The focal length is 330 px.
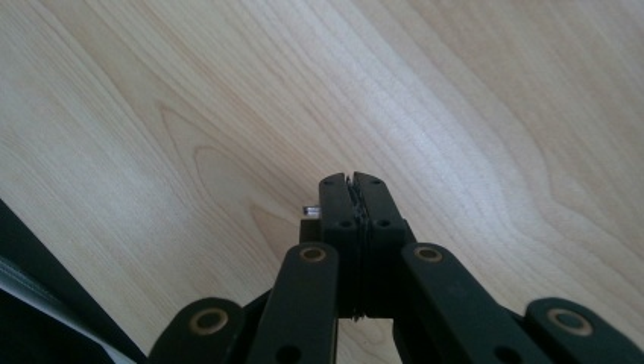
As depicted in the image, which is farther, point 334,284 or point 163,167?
point 163,167

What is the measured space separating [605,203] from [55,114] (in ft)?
0.97

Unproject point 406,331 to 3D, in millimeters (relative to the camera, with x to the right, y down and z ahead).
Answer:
(19, 33, 73)

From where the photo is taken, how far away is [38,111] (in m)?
0.18

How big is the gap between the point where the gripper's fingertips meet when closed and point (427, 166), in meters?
0.08

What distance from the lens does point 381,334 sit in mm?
180

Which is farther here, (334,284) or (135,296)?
(135,296)

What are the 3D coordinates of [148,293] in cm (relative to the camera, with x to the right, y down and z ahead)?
(-9.6, 6.2, 18.1)

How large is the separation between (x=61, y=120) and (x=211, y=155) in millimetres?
84

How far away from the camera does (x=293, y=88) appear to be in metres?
0.17

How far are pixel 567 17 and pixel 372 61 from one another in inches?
3.98

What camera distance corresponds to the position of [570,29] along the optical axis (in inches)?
6.59

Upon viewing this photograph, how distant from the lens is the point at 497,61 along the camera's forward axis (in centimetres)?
16.9

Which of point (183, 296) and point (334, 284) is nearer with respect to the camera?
point (334, 284)

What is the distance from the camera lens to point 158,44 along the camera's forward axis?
0.17 m

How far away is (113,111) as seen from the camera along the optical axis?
0.576 feet

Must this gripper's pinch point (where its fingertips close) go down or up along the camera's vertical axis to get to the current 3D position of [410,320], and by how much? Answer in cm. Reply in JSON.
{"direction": "down", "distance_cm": 2.3}

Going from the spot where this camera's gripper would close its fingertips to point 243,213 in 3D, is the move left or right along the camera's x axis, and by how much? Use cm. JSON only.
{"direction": "left", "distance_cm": 5.0}

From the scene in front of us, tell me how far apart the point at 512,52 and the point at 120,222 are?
8.90 inches

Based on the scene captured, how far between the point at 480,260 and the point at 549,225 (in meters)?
0.04

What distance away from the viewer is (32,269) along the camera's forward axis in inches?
7.16

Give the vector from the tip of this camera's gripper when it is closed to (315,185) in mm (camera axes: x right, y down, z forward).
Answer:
(-12, -4, 63)

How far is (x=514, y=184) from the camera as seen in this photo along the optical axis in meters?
0.17

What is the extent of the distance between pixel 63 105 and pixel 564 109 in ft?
0.87

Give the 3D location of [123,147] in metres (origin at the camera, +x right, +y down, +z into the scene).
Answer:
(-0.106, -0.018, 0.176)
